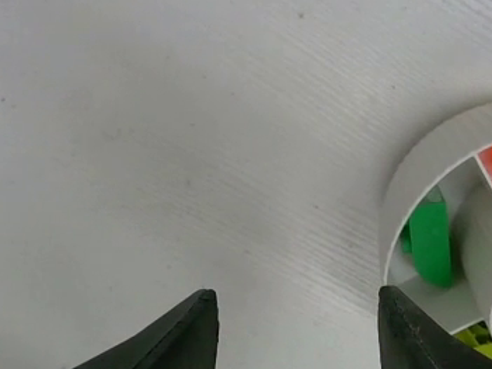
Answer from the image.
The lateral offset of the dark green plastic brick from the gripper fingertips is 6.3 cm to the right.
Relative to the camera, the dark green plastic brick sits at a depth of 28.3 cm.
